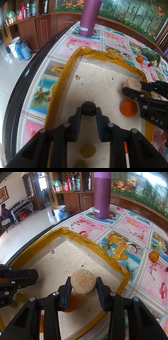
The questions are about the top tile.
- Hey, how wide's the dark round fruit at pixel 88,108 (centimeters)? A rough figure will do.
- ~2 centimeters
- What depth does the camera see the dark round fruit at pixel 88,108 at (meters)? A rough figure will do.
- ~0.11 meters
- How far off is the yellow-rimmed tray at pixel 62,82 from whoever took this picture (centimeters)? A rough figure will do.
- ~11 centimeters
